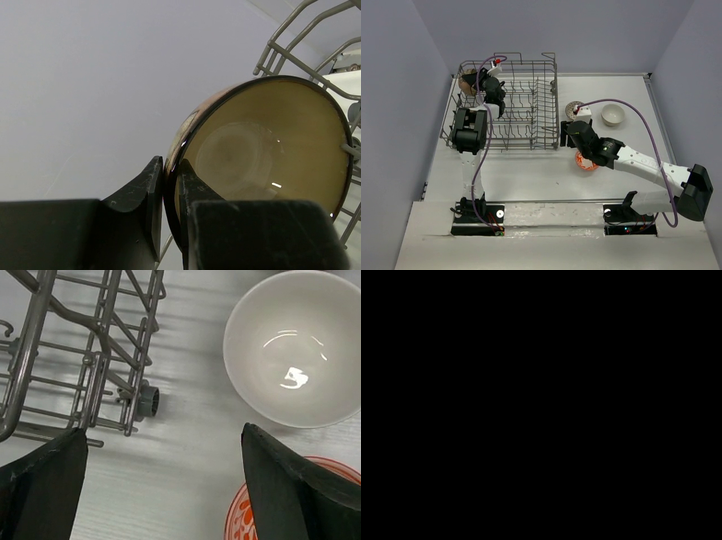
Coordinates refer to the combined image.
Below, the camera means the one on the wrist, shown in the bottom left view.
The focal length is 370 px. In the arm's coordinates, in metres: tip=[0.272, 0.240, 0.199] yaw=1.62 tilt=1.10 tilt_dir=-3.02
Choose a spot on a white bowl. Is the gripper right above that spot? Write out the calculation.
White bowl: at (305, 347)
Where the gripper would land: (199, 454)
Offset right in the image ≈ 0.092 m
Offset up in the image ≈ 0.085 m
Image right, in the arm's axes = (cos(yaw), sin(yaw)) = (cos(1.62), sin(1.62)) = (-0.049, 0.999)
Image up, in the arm's axes = (-sin(yaw), cos(yaw)) = (-0.999, -0.049)
Move = offset right · image right + offset up · image up = 0.092 · (-0.049, 0.999) + 0.085 · (-0.999, -0.049) = (-0.089, 0.088) m
New position = tip + move = (0.272, 0.240) + (-0.089, 0.088) = (0.183, 0.328) m
Length of the move = √((-0.089)² + 0.088²) = 0.125 m
Lined up (within 0.02 m)? 0.125 ≥ 0.02, so no
